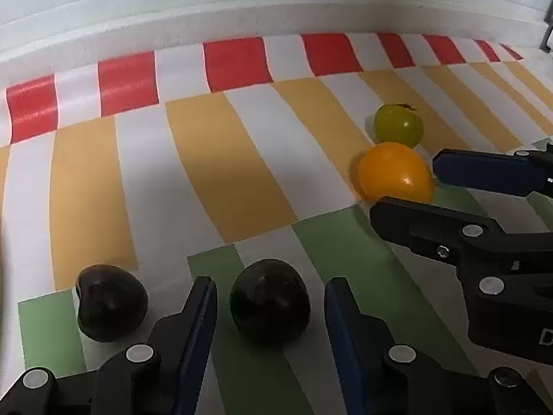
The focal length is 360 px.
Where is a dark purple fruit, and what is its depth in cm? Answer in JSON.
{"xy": [270, 300], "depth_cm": 11.2}
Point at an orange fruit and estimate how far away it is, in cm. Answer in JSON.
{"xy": [394, 173], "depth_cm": 15.2}
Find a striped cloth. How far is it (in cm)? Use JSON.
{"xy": [215, 173], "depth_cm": 17.6}
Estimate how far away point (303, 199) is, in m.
0.170
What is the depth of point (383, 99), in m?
0.234
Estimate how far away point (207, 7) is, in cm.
21.4
